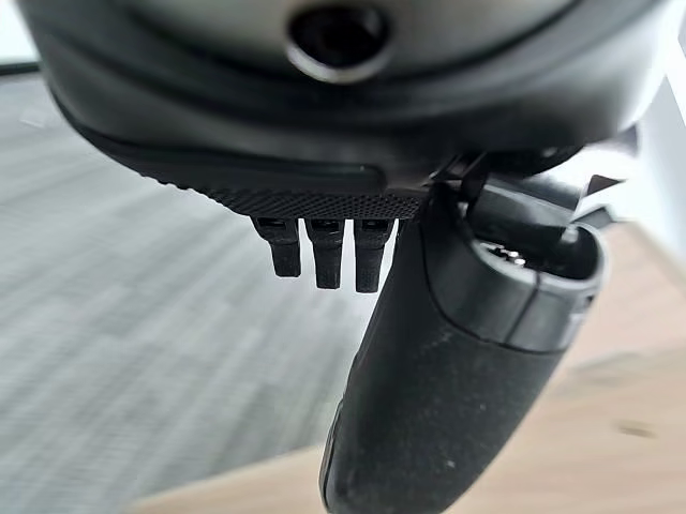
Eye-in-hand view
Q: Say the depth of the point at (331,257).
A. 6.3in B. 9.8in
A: A. 6.3in
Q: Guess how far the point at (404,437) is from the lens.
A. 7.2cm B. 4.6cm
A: A. 7.2cm
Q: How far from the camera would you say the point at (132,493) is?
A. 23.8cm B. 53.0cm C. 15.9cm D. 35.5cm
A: B. 53.0cm
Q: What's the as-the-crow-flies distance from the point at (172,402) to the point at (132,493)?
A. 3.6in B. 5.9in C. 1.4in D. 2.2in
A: B. 5.9in
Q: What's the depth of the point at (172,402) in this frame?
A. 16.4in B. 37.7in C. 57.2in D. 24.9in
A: D. 24.9in
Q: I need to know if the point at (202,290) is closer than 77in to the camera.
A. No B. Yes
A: B. Yes
